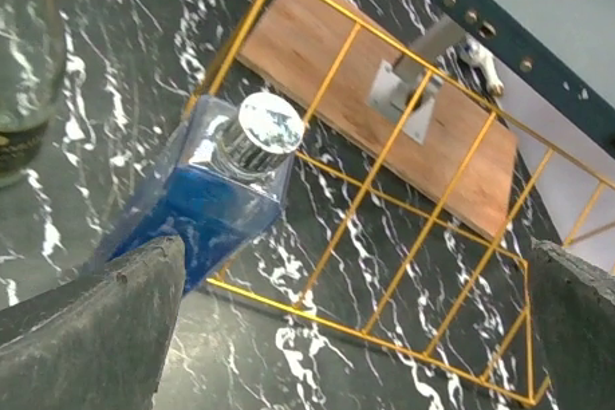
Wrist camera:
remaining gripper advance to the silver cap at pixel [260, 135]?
110mm.

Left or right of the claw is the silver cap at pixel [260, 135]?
Left.

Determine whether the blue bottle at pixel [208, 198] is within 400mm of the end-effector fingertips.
Yep.

